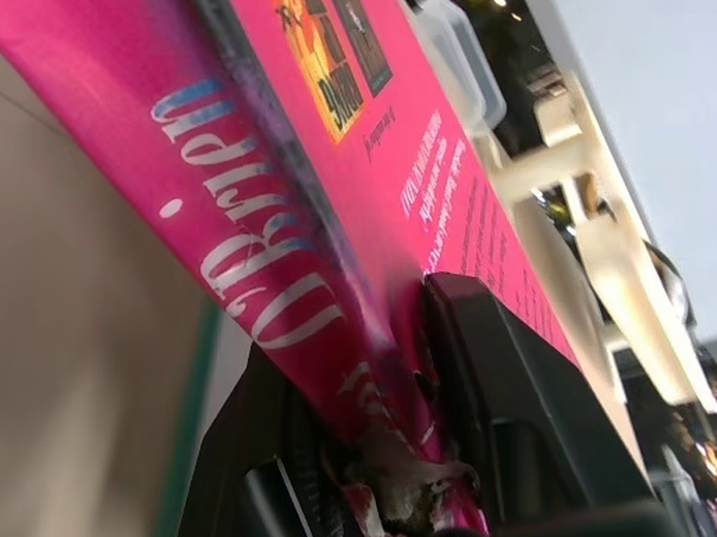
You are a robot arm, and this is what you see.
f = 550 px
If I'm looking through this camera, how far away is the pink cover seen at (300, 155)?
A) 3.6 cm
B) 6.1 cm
B
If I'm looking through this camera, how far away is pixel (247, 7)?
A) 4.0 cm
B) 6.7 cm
B
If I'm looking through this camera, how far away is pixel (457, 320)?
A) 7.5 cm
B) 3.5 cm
A
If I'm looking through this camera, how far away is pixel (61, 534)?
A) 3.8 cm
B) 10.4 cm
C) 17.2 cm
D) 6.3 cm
B
